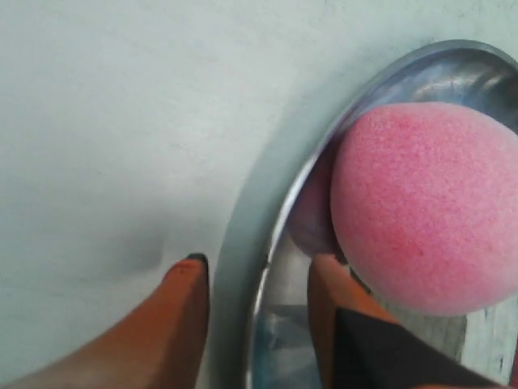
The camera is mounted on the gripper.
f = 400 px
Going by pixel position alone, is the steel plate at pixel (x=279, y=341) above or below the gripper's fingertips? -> The steel plate at pixel (x=279, y=341) appears below the gripper's fingertips in the picture.
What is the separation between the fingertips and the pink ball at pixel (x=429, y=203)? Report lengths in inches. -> 2.3 in from the fingertips.
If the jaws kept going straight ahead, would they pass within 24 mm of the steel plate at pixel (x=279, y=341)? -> No.
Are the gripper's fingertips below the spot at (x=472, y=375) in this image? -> No.
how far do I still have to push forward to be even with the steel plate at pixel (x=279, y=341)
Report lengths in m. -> That'd be 0.014 m.
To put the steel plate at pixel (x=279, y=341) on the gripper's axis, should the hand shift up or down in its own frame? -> Shift down.
